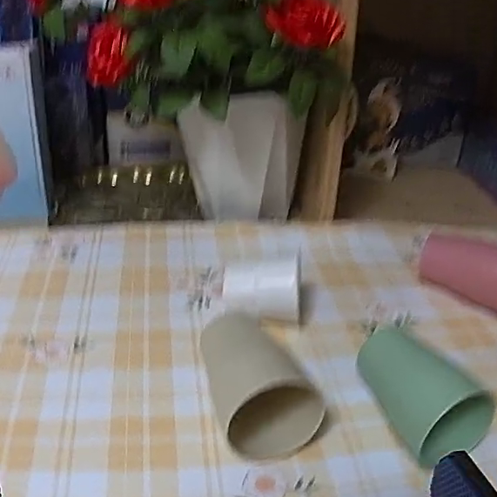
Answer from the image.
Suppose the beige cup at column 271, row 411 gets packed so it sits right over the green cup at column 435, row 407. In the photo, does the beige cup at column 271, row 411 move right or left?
Right

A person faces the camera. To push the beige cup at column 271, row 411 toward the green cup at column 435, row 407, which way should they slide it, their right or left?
Left

